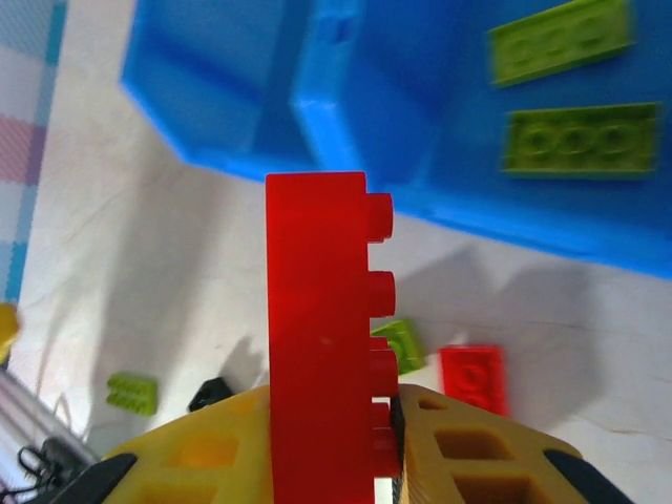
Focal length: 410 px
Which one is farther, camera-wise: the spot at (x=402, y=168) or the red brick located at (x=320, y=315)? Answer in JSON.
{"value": "spot at (x=402, y=168)"}
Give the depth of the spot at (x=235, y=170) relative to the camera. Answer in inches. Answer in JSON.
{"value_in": 11.1}
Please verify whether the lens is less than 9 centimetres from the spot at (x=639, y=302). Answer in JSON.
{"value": false}
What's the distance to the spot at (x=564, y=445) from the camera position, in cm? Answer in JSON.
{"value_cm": 6.4}
